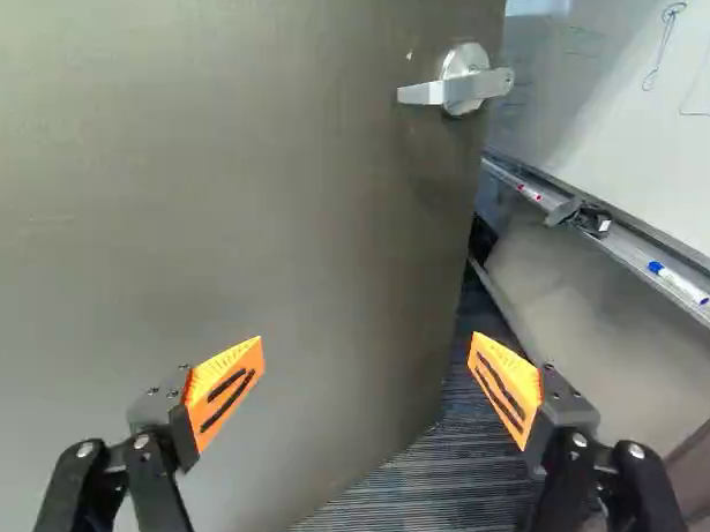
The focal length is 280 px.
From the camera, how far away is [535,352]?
3.598 feet

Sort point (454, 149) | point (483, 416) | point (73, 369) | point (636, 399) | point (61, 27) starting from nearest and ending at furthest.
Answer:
point (61, 27) < point (73, 369) < point (454, 149) < point (636, 399) < point (483, 416)

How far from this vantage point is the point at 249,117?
286 mm

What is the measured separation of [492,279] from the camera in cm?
153.8

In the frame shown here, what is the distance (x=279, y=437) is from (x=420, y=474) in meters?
0.559

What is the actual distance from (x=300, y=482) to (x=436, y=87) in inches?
33.58

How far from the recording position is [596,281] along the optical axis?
853mm

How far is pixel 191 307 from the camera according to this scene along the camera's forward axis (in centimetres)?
33.7

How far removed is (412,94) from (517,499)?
3.500 feet

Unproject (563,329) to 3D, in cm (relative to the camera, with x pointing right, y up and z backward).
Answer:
(77.7, -23.7, -98.8)

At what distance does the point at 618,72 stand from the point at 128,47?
927 mm

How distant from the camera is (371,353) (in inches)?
22.58

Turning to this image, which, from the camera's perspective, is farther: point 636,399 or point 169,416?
point 636,399

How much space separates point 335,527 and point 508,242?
1408 mm

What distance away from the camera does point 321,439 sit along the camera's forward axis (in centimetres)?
61.9

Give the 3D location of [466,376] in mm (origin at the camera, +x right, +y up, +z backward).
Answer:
(460, -458, -1100)

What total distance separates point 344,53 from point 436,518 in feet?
3.525

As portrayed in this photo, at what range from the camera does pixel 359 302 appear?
0.492m

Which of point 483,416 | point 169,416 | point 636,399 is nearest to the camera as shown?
point 169,416

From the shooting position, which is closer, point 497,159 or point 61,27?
point 61,27

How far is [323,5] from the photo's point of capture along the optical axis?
0.904 ft

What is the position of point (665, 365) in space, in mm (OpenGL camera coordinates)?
(772, -246, -633)

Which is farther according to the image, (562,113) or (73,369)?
(562,113)
